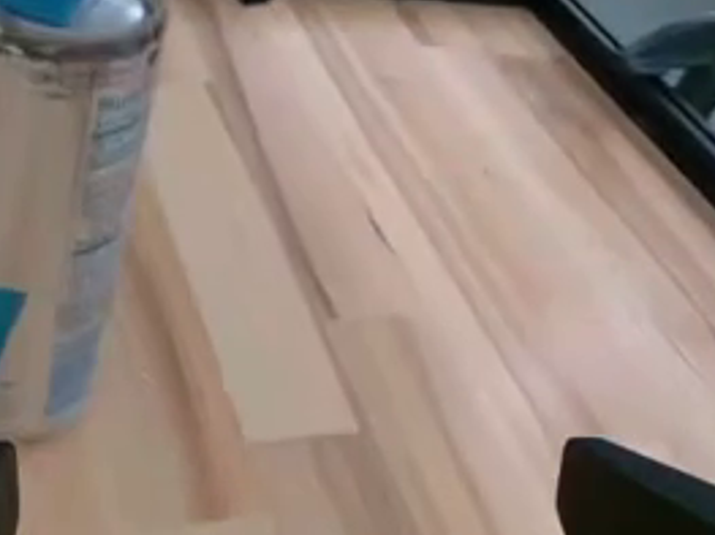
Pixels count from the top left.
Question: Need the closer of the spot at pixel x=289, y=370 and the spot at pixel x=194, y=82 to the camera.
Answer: the spot at pixel x=289, y=370

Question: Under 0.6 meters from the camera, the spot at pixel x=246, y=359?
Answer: yes

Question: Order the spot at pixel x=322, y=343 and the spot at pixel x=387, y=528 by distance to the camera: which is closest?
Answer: the spot at pixel x=387, y=528

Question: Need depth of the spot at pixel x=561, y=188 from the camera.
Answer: around 0.46 meters

